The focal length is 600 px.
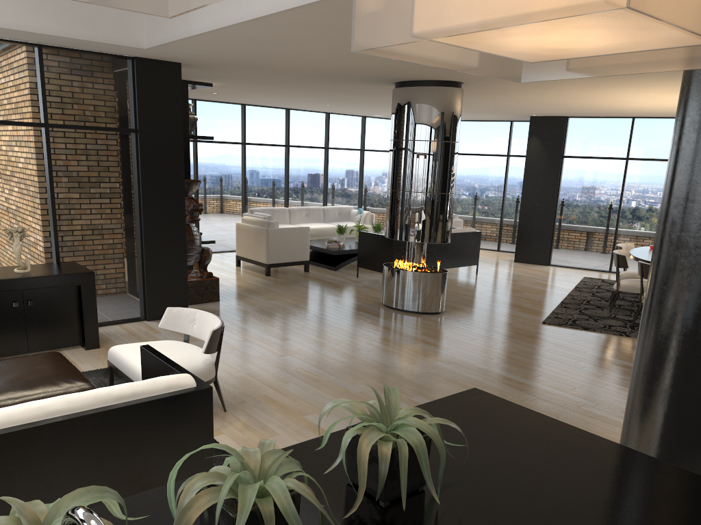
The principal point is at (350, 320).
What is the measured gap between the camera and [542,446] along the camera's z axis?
5.70 feet

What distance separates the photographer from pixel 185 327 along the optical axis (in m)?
4.66

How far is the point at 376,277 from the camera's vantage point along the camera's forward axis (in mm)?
9794

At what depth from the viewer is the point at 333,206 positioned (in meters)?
12.7

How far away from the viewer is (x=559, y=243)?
11.5 meters

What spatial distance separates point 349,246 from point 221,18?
6.29 metres

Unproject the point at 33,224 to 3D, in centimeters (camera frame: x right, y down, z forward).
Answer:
(-308, -93, 586)

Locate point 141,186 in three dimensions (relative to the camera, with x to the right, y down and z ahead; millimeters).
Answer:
(-2194, -1401, 6338)

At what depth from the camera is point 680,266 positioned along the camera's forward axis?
2464mm

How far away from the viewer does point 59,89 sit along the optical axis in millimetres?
5738

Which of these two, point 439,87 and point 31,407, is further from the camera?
point 439,87

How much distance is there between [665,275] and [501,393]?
2.64 m

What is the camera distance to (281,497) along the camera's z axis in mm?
1094

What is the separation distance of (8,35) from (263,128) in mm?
6683

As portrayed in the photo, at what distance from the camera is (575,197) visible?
1120 cm

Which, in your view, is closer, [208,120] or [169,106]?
[169,106]

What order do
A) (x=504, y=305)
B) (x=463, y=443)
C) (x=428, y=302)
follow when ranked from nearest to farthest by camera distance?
(x=463, y=443)
(x=428, y=302)
(x=504, y=305)

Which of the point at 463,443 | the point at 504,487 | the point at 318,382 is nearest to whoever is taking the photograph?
the point at 504,487

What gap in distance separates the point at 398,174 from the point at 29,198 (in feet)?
13.1

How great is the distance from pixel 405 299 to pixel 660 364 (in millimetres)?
5022

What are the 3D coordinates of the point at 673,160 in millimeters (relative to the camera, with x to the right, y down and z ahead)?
(1325, -656, 2475)

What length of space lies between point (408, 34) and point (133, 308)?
619cm

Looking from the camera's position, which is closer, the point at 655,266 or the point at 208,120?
the point at 655,266
